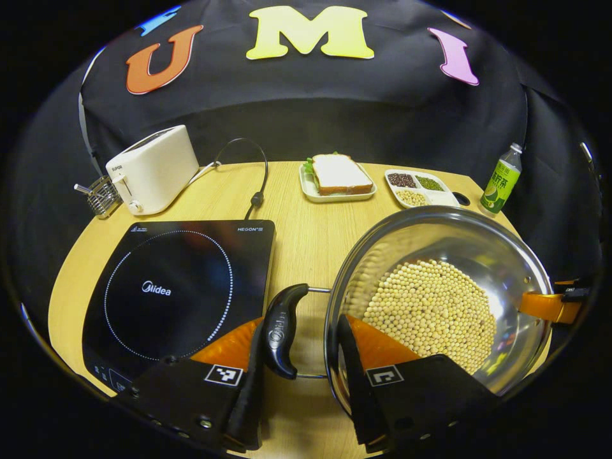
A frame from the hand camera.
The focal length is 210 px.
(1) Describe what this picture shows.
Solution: A gripper reaches over a wooden table with a black cooktop, a metal pot of pale round beans, a white toaster, a sandwich, a divided tray and a green bottle.
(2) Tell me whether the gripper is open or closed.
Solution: The gripper is open.
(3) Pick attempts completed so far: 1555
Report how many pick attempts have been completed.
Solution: 1555 pick attempts
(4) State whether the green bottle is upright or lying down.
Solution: Upright
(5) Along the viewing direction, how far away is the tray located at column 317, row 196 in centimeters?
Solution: 34.7 cm.
